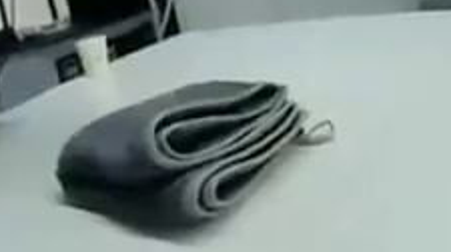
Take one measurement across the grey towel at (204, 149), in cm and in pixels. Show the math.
Real size ~ 24.0 cm
Endpoints: (68, 199), (305, 113)
Size in pixels = sqrt((305 - 68)**2 + (199 - 113)**2) = 252 px
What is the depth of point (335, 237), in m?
0.259
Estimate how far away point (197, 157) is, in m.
0.302
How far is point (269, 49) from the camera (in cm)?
84.4
